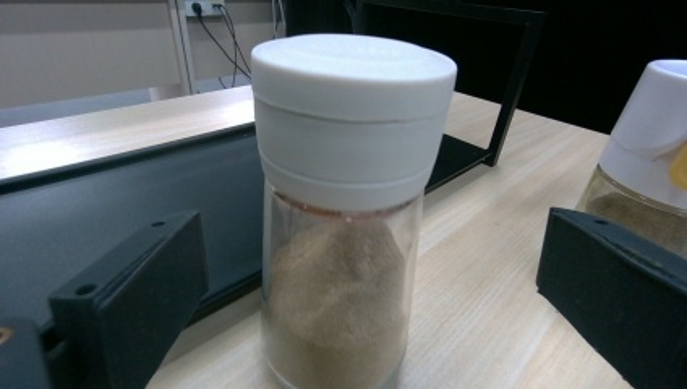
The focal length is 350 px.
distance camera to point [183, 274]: 8.1 centimeters
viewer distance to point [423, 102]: 8.0 centimeters
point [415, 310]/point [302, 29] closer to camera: point [415, 310]
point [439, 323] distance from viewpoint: 17.8 centimeters
